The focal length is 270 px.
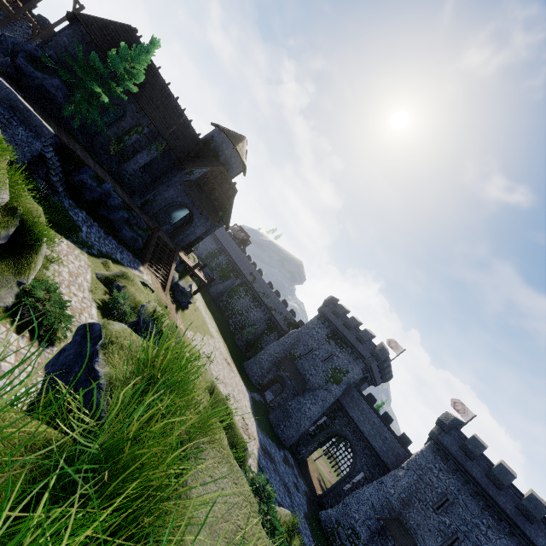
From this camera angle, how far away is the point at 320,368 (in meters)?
36.6

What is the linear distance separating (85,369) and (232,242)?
6181 cm

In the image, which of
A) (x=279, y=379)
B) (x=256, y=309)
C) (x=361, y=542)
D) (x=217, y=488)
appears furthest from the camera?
(x=256, y=309)

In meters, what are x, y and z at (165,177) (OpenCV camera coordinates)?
(-11.01, -9.78, 28.08)

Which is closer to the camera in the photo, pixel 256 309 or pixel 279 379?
pixel 279 379

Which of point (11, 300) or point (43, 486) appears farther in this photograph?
point (11, 300)

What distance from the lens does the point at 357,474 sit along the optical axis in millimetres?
31391

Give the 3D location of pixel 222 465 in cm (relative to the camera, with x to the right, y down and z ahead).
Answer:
(-60, 229, 325)

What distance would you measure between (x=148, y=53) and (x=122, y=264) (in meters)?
15.8

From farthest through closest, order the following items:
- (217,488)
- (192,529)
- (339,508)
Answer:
(339,508)
(217,488)
(192,529)

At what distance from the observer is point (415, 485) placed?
26672 mm

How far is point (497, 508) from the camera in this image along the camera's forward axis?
23.7m

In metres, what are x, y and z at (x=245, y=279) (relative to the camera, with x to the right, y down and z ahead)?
(-5.61, 1.30, 55.28)

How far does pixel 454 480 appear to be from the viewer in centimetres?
2589

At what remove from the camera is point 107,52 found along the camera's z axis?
21062 mm

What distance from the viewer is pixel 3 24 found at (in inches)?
1215

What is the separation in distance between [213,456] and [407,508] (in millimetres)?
33321

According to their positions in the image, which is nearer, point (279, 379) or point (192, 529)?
point (192, 529)

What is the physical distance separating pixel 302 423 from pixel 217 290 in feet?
98.9

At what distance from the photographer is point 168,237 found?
2916 centimetres

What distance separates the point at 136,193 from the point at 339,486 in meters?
39.3

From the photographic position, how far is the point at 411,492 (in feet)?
86.9

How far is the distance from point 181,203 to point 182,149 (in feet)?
18.2
